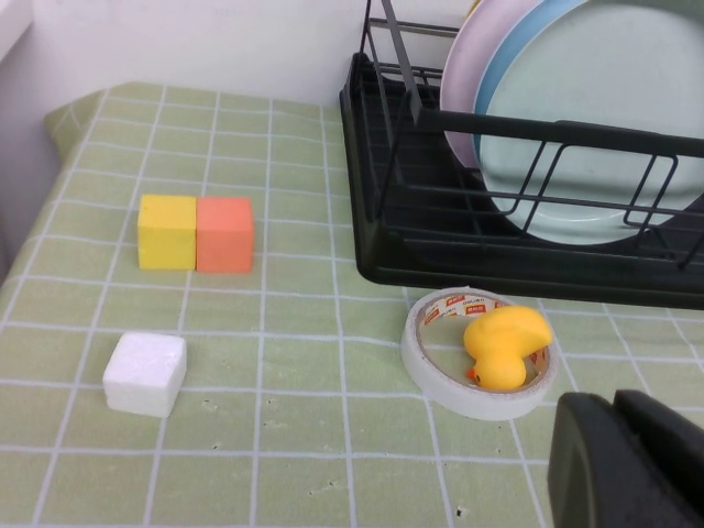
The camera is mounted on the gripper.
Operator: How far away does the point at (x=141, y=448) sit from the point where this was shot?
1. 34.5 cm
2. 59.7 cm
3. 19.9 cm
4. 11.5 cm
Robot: 1
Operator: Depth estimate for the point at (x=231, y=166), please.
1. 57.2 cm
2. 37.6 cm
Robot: 1
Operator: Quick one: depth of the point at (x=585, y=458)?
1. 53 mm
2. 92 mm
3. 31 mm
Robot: 2
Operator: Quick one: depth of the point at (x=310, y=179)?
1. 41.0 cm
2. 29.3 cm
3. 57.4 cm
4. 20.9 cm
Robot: 3
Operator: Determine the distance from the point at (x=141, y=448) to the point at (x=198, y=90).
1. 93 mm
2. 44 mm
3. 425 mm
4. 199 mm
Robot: 3
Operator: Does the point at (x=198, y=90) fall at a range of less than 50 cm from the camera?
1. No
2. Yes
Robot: 1
